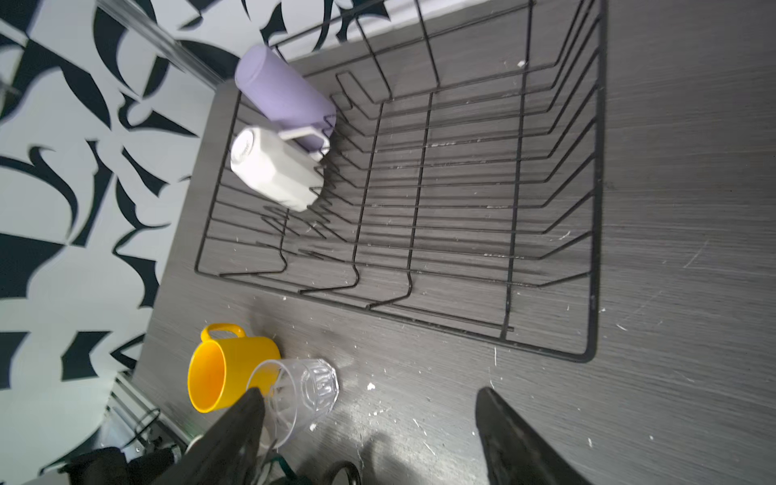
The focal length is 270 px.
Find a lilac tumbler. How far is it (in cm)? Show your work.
Location: (276, 88)
Opposite edges: (267, 117), (302, 77)
Apparent size = √((302 - 267)² + (117 - 77)²) = 53 px
Real size ≈ 6.8 cm
Depth = focal length · real size / apparent size = 270 · 6.8 / 53 = 34.6 cm
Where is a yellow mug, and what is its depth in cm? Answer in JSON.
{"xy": [224, 359], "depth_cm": 32.8}
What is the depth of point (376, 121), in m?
0.415
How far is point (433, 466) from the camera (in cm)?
29.1
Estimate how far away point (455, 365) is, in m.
0.299
